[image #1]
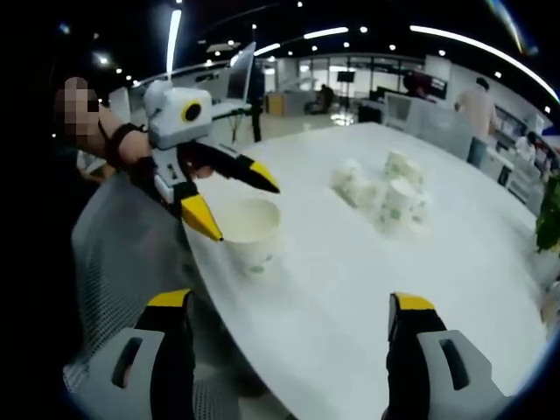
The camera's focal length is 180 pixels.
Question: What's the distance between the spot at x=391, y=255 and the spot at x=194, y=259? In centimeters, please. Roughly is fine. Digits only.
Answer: 31

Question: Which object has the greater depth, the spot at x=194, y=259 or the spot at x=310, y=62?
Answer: spot at x=310, y=62

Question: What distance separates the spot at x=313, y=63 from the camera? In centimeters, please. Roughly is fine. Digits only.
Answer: 450

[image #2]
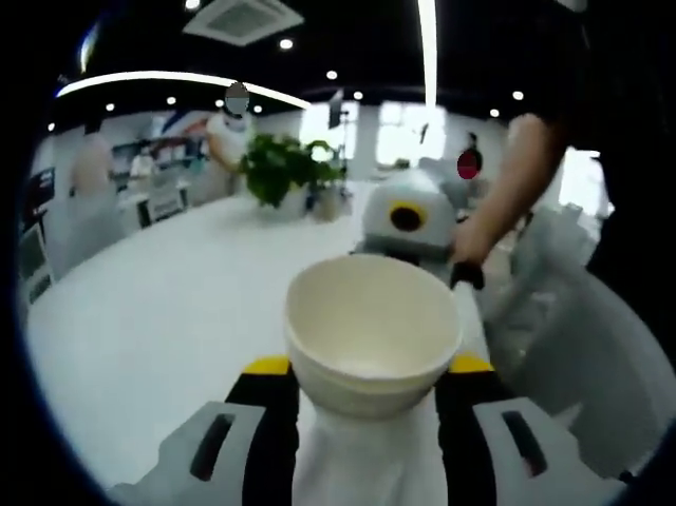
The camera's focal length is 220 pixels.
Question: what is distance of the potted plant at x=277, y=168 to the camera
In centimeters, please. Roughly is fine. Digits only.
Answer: 60

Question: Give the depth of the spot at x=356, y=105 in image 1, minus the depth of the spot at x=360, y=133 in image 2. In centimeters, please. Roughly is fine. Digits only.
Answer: -106

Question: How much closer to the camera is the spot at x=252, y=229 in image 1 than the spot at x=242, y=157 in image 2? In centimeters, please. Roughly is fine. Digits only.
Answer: 43

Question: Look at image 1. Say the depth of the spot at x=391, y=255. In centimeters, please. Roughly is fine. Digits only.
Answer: 25

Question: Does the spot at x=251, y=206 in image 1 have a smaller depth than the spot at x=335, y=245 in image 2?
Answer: yes

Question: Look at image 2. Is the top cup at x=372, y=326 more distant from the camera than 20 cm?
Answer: no

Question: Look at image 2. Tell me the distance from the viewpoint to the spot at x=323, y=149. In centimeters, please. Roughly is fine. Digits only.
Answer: 69

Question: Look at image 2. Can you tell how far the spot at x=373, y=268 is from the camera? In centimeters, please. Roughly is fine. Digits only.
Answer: 12

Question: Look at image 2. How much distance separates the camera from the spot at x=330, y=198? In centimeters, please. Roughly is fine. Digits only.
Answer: 73

